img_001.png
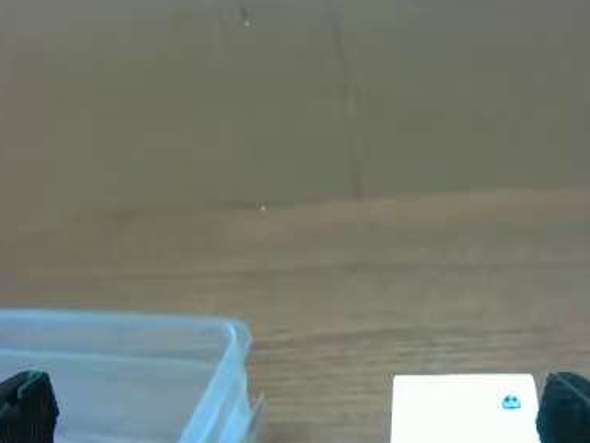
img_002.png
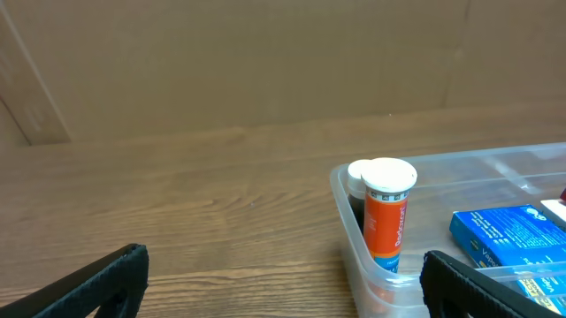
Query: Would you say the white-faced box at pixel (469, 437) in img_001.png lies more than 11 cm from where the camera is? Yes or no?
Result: Yes.
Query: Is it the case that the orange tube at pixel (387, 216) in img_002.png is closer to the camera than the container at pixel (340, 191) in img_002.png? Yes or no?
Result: Yes.
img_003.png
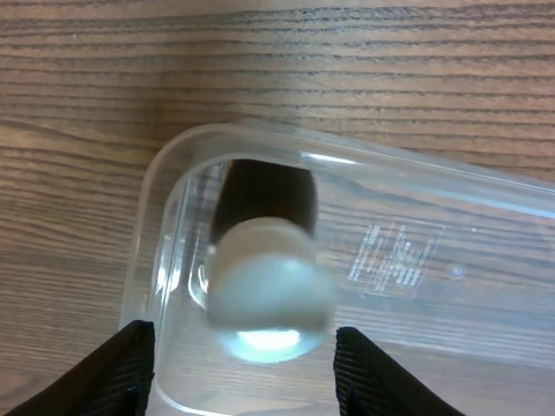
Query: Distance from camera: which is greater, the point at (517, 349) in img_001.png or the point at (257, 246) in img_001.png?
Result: The more distant is the point at (257, 246) in img_001.png.
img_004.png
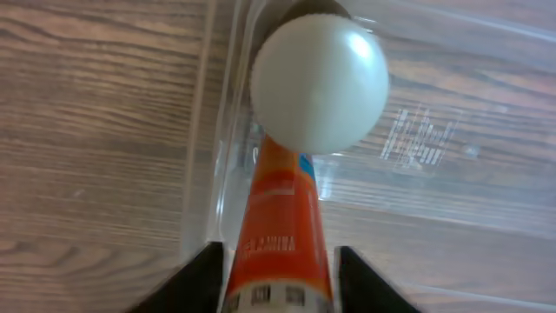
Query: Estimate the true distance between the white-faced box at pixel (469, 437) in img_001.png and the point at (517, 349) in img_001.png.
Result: About 12.2 cm apart.
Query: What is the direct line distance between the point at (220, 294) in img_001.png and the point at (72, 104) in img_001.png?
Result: 35.9 cm or so.
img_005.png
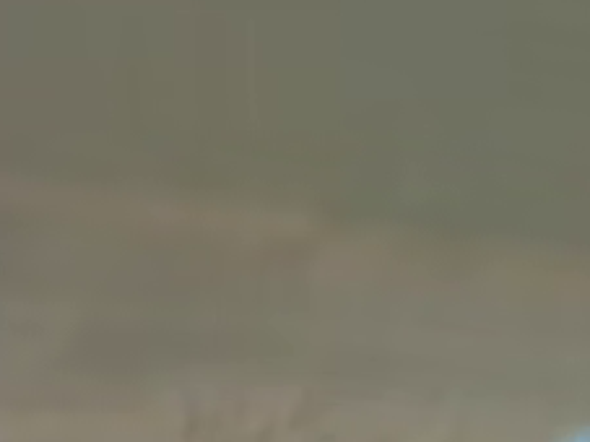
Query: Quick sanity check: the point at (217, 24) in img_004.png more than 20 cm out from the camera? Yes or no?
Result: No.
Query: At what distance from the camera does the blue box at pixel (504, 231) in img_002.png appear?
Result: That's 26.5 cm.
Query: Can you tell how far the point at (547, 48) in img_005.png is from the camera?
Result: The camera is 56.9 cm from the point at (547, 48) in img_005.png.
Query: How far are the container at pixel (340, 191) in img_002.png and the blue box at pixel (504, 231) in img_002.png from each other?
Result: Around 16.6 cm.
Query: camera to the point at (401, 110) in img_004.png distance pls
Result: Roughly 17.7 cm from the viewpoint.
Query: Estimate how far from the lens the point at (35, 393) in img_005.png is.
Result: Approximately 45.0 cm.
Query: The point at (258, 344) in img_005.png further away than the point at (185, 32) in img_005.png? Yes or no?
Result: No.
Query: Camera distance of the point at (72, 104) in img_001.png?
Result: The point at (72, 104) in img_001.png sits about 67.3 cm away.
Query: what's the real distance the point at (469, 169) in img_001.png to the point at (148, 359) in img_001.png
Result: Roughly 42.8 cm.
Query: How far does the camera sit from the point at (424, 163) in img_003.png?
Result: 19.6 cm from the camera.
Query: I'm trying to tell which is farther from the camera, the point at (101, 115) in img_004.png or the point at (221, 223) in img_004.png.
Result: The point at (221, 223) in img_004.png, by depth.
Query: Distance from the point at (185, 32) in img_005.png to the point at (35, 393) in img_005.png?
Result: It comes to 27.1 cm.
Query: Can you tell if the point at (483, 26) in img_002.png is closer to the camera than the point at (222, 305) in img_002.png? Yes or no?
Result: No.
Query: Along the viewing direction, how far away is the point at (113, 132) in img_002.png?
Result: Estimated at 61.4 cm.
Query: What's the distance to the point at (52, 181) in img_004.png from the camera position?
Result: Roughly 19.0 cm.
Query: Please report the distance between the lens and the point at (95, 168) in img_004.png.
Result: Maybe 18.7 cm.
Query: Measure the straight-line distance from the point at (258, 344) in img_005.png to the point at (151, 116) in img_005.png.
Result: Straight line: 22.0 cm.
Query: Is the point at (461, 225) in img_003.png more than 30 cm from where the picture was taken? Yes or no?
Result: No.
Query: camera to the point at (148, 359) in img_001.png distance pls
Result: 32.2 cm from the camera.
